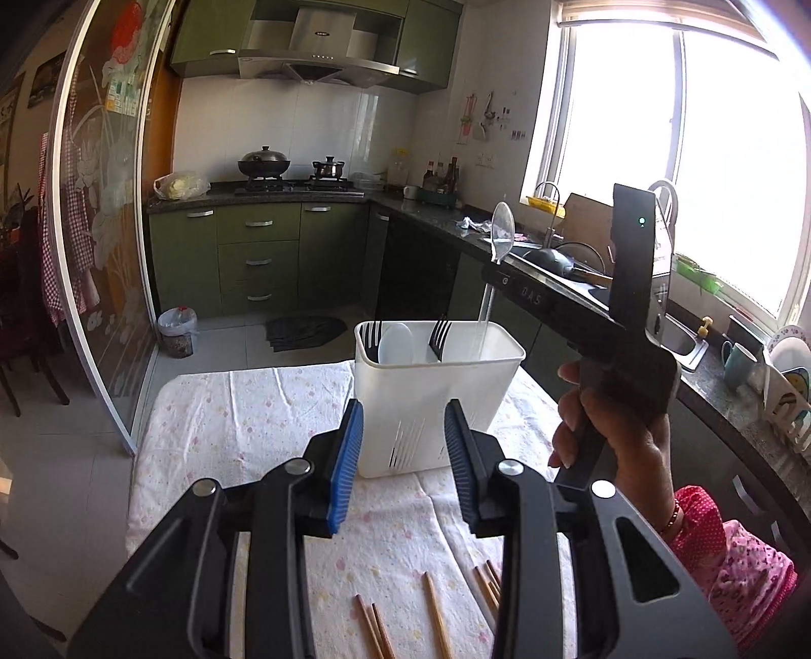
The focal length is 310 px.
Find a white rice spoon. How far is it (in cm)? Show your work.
Pixel: (397, 343)
Opposite edges: (379, 344), (414, 344)
Span in pixels = 414 − 379 = 35 px
Real span ≈ 3.1 cm
Depth = focal length × real span / span in pixels = 310 × 3.1 / 35 = 27.5 cm
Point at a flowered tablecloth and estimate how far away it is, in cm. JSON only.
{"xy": [244, 421], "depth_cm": 33.6}
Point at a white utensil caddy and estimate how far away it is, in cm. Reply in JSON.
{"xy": [436, 401], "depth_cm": 25.6}
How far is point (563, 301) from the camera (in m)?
0.14
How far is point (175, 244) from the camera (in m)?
1.30
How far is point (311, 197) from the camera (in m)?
1.54
